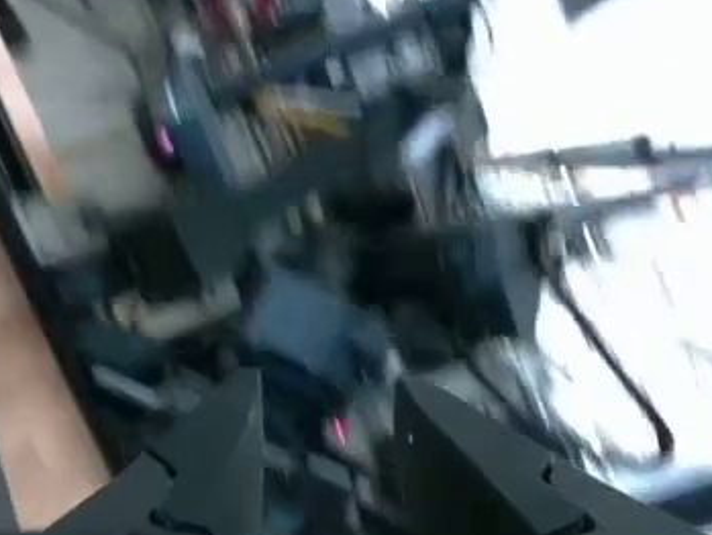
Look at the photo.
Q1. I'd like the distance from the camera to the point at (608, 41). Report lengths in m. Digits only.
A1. 3.14

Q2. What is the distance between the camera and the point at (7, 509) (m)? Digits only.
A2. 0.39

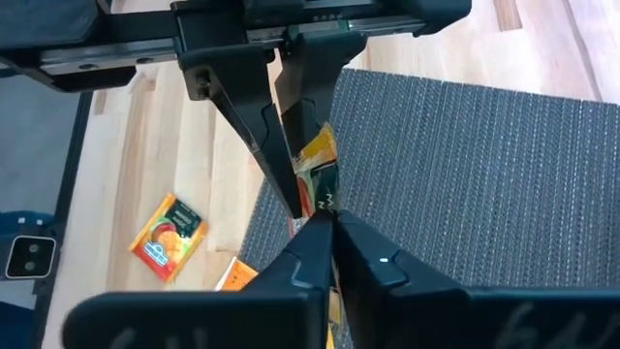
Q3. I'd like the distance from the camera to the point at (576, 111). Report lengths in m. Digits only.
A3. 0.30

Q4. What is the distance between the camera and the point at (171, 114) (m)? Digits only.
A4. 0.39

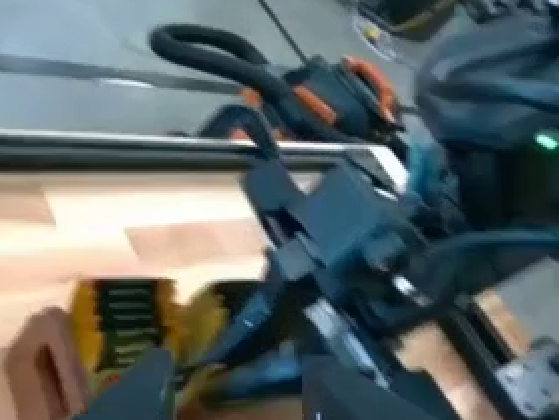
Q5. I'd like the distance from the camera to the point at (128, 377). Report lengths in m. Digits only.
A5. 0.09

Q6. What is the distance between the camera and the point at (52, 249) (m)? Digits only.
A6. 0.42

